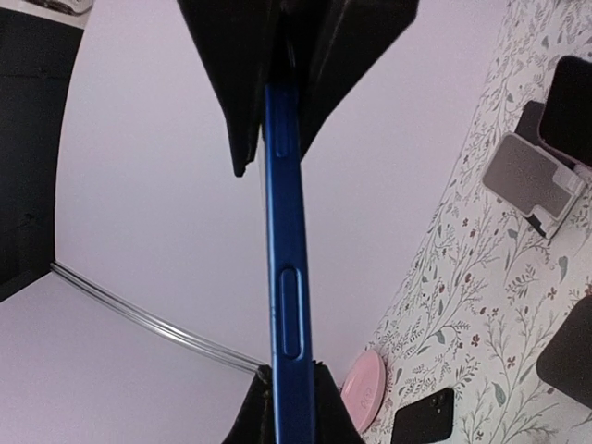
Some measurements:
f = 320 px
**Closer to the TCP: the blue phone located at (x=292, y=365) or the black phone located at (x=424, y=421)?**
the blue phone

